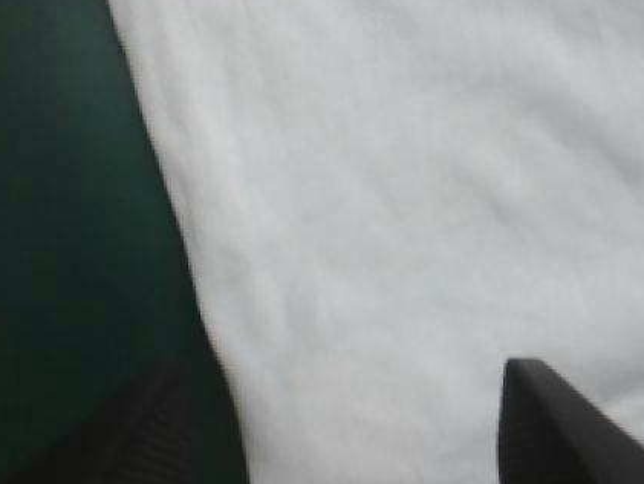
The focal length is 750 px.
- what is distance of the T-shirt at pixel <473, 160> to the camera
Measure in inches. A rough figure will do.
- roughly 8 inches
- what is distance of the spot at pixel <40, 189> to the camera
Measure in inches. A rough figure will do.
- roughly 7 inches
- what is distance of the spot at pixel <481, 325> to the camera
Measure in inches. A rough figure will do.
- roughly 8 inches
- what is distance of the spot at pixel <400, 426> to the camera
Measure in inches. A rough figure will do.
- roughly 8 inches
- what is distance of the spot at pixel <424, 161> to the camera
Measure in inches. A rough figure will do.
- roughly 7 inches
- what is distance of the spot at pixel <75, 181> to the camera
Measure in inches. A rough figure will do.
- roughly 7 inches
